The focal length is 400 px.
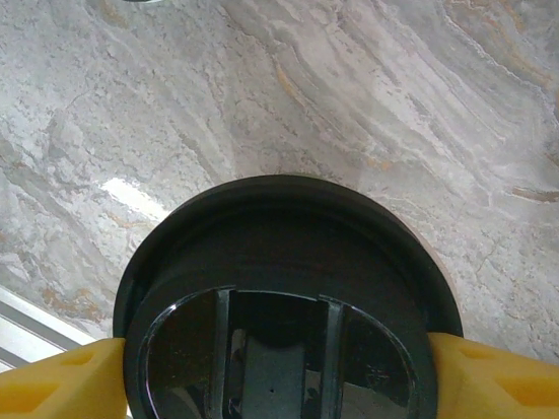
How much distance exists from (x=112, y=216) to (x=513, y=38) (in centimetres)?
21.9

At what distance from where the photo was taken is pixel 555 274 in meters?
0.208

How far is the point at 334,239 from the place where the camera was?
90 mm

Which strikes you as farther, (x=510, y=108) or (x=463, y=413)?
(x=510, y=108)

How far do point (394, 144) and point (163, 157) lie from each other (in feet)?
0.387

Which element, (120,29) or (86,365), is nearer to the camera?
(86,365)

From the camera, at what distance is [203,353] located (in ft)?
0.278

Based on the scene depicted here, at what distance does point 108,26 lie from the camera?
19.3 centimetres

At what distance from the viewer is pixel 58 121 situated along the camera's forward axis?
0.205m

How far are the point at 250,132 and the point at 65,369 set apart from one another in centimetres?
14.6

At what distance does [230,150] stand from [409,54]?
0.321 ft

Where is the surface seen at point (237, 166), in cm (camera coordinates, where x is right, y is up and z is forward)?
(-2.2, 2.2, 20.5)

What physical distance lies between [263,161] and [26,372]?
14.7cm

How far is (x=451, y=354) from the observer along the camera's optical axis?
0.080 metres

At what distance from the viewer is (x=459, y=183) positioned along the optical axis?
0.656 feet

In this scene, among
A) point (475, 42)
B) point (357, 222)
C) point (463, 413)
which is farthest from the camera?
point (475, 42)

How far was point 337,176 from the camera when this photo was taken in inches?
7.99

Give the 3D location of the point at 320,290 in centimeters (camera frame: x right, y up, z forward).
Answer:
(0.8, -1.6, 7.7)

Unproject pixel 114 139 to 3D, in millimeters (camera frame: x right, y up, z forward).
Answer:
(-87, 37, 205)

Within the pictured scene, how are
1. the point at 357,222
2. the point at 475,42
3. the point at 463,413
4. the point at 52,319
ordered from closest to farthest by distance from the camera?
the point at 463,413, the point at 357,222, the point at 475,42, the point at 52,319

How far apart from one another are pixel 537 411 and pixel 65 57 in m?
0.229

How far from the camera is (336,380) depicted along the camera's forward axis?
3.32 inches

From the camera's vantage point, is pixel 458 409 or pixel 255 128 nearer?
pixel 458 409
